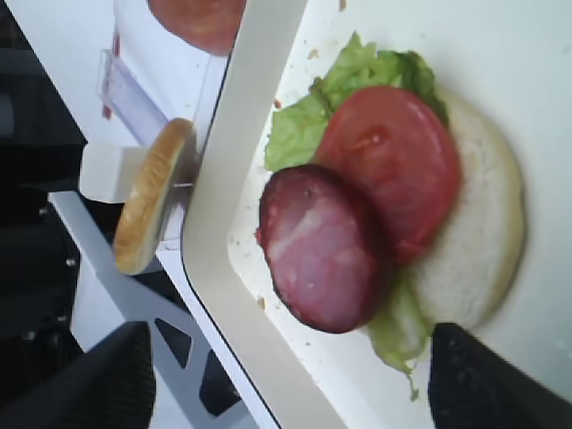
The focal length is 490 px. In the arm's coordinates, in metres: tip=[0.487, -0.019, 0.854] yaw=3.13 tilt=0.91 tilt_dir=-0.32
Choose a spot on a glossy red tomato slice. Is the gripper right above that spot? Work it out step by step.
Glossy red tomato slice: at (401, 166)
Where the gripper would land: (444, 309)
Offset right in the image ≈ -0.008 m
Offset up in the image ≈ 0.046 m
Image right, in the arm's axes = (cos(yaw), sin(yaw)) = (cos(3.13), sin(3.13)) = (-1.000, 0.012)
Image up, in the arm's axes = (-sin(yaw), cos(yaw)) = (-0.012, -1.000)
Move = offset right × image right + offset up × image up = -0.008 × (-1.000, 0.012) + 0.046 × (-0.012, -1.000) = (0.007, -0.046) m
New position = tip + move = (0.487, -0.019) + (0.007, -0.046) = (0.494, -0.065) m
Distance to move = √(0.007² + (-0.046)²) = 0.047 m
Lined up (within 0.02 m)? 0.047 ≥ 0.02, so no
